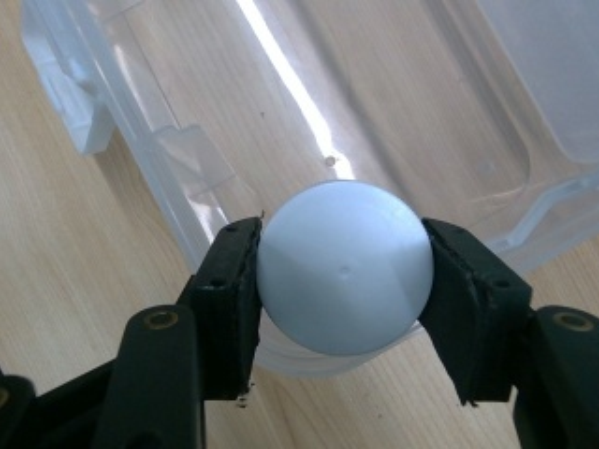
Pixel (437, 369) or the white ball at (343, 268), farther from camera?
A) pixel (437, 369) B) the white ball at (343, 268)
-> A)
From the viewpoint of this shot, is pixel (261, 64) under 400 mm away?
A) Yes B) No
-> A)
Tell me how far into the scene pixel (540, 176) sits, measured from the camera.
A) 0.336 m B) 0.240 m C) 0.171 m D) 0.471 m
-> B)
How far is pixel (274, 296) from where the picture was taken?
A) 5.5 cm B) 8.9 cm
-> B)
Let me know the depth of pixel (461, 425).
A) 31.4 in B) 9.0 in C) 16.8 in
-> B)
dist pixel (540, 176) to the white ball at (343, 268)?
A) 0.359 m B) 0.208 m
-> B)
